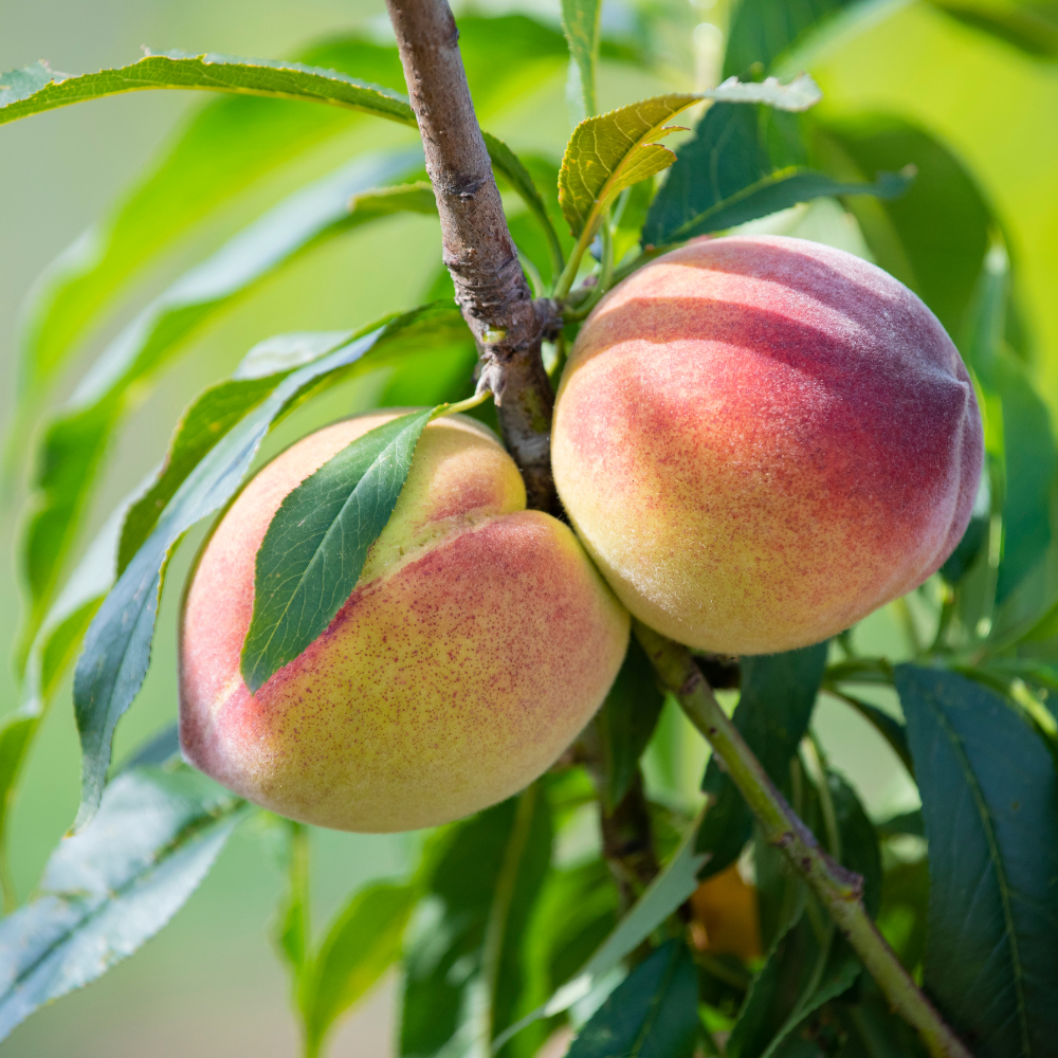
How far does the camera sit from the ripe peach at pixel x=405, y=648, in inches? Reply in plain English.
From where the picture was taken, the ripe peach at pixel x=405, y=648 is about 8.3 inches away.
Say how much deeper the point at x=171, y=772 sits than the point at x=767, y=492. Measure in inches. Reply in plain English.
The depth gap between the point at x=767, y=492 and the farther point at x=171, y=772 is 3.2 inches.
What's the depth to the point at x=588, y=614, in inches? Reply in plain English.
The point at x=588, y=614 appears at a camera distance of 8.7 inches.
